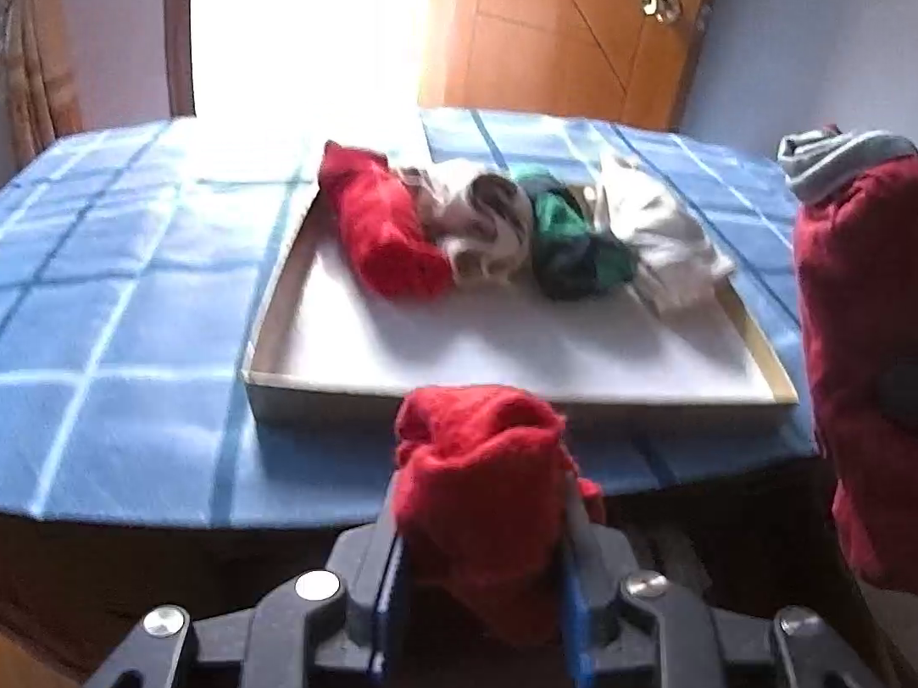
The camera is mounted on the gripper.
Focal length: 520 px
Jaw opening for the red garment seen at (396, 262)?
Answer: Best guess: 5.3 cm.
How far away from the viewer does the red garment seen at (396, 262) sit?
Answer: That's 30.6 cm.
